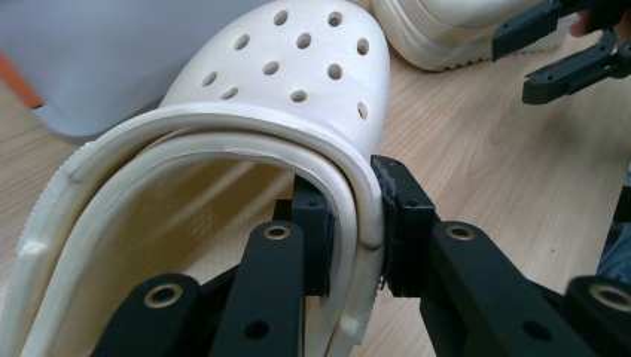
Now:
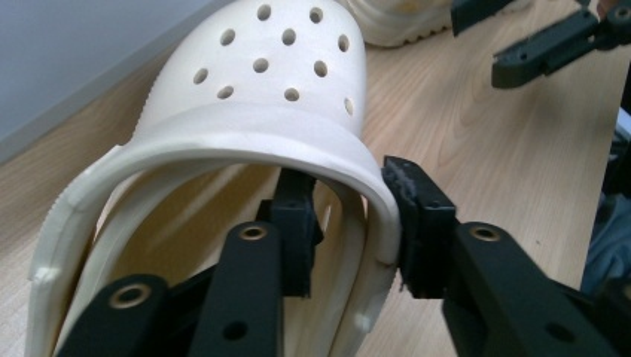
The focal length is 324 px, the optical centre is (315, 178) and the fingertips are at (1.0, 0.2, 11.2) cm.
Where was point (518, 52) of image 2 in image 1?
[545, 74]
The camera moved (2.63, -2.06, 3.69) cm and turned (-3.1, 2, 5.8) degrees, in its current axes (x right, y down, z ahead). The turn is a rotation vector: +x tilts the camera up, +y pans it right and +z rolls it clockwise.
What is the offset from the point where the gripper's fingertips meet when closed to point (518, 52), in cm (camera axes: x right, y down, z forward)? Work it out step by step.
In image 1: (545, 74)
Lens distortion: small, but the parallax is too slight for a reliable depth
Estimated depth ≈ 14.2 cm
Right of the camera = (x - centre x) × depth / focal length = (518 - 315) × 14.2 / 324 = 8.9 cm
Down from the camera = (y - centre y) × depth / focal length = (52 - 178) × 14.2 / 324 = -5.5 cm
From the fingertips = (right, down, depth) - fingertips = (8.9, -5.5, 14.2) - (1.0, 0.2, 11.2) = (7.9, -5.7, 3.0) cm
If I closed now, would that point be between the fingertips? no
